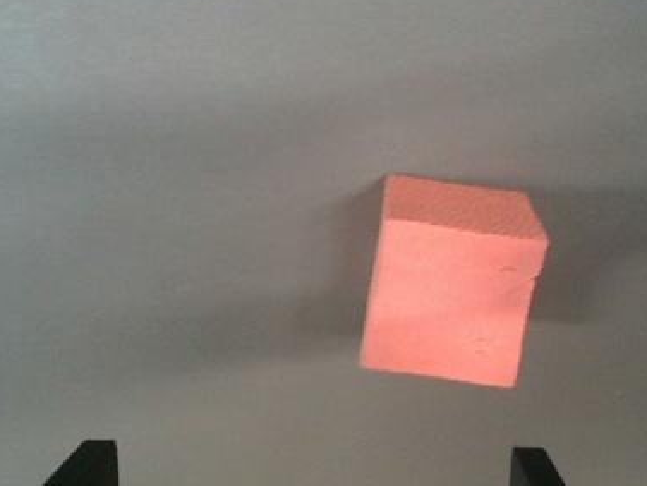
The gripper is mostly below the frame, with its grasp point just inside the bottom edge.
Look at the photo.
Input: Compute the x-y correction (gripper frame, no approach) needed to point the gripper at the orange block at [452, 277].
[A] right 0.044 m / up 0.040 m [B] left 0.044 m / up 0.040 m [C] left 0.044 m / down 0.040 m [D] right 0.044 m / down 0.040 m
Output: [A]
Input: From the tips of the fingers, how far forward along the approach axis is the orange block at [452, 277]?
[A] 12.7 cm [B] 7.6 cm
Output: [B]
